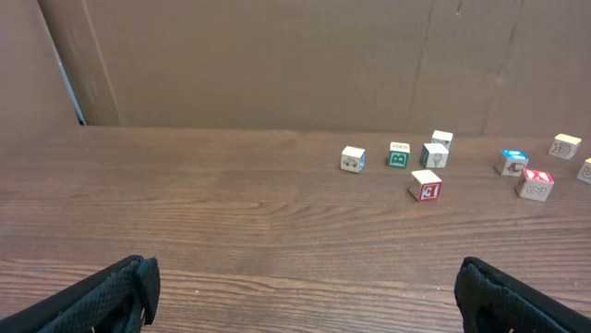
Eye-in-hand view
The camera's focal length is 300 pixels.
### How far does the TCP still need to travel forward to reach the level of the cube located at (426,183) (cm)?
around 27 cm

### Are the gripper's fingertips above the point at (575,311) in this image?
yes

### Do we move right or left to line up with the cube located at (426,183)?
right

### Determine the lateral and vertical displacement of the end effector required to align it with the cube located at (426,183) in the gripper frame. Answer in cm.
17 cm right, 12 cm down

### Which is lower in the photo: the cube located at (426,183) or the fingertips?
the fingertips

